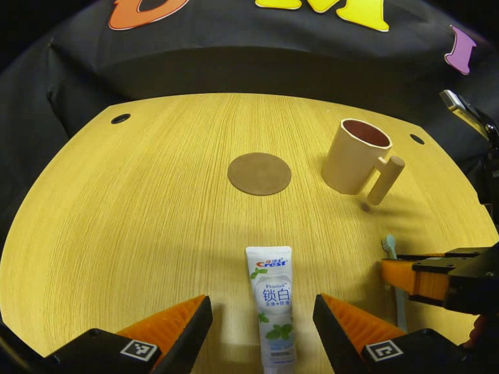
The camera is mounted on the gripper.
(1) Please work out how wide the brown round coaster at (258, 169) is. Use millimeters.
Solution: I'd say 83 mm.
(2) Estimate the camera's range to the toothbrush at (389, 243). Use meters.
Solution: About 0.212 m from the camera.
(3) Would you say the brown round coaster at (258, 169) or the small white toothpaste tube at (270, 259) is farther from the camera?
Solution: It's the brown round coaster.
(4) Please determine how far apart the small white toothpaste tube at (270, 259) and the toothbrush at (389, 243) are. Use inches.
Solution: The distance is about 5.7 in.
